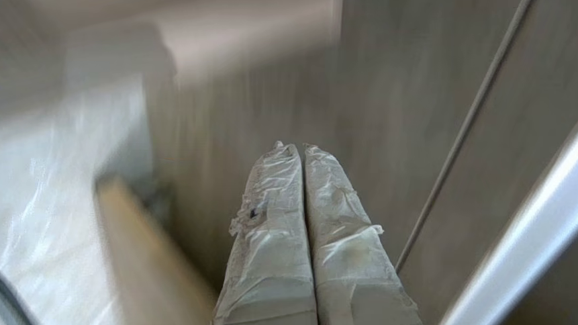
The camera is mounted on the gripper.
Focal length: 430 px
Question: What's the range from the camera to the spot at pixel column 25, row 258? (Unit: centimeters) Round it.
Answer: 78

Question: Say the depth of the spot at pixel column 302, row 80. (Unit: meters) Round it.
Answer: 0.45

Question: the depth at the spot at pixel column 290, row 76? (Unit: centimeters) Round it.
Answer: 46

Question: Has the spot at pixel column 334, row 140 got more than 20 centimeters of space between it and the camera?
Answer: Yep.

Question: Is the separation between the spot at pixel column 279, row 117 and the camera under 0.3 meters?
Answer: Nope.

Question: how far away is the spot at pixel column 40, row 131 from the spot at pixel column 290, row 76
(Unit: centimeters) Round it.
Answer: 49

